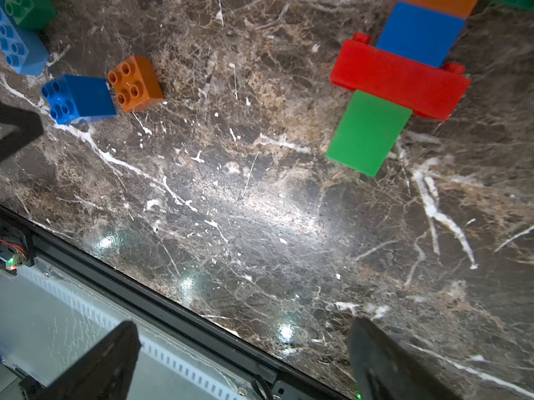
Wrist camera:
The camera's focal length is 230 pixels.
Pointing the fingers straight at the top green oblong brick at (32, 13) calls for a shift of 19.2 cm to the left and 13.8 cm up.
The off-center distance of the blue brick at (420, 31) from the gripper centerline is 8.5 cm to the right.
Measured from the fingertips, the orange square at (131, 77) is 19.6 cm away.
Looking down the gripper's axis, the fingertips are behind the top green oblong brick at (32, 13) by 18.7 cm.
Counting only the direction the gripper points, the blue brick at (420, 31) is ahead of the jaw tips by 7.4 cm.
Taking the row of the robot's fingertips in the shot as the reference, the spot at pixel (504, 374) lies below it.
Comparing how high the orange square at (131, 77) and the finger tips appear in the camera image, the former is higher.
